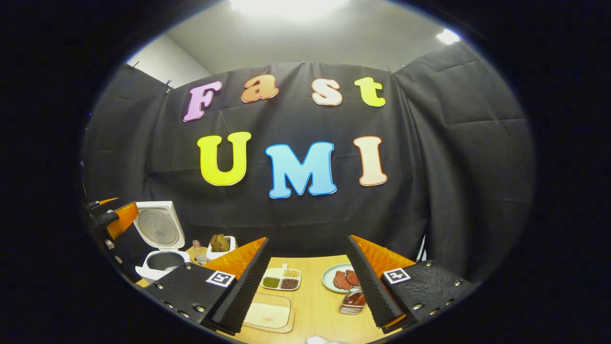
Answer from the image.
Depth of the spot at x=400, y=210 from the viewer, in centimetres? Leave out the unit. 76.9
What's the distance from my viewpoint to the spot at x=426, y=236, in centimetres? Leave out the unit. 64.6
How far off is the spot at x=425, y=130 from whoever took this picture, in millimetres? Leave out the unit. 703
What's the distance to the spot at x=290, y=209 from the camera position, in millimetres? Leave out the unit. 761
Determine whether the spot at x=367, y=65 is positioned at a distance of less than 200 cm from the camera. yep
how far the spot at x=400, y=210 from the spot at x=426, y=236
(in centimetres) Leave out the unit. 27.4
